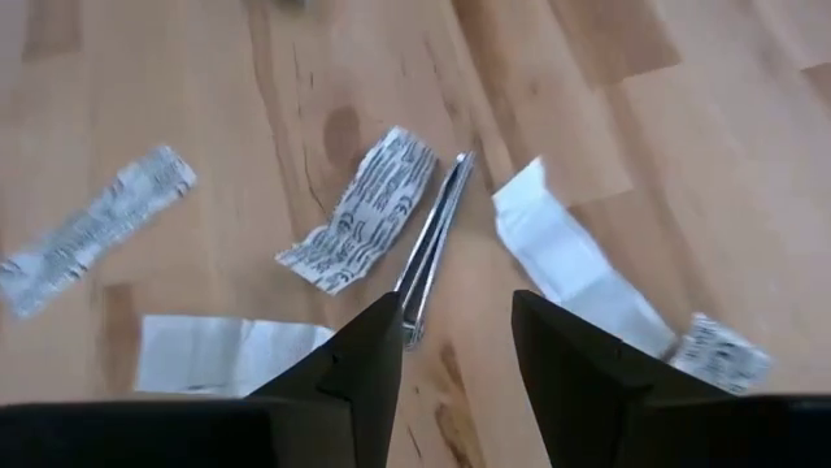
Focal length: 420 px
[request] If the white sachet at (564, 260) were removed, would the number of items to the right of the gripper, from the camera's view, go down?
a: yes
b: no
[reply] a
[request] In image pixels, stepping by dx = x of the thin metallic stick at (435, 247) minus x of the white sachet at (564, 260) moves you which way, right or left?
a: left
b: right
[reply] a
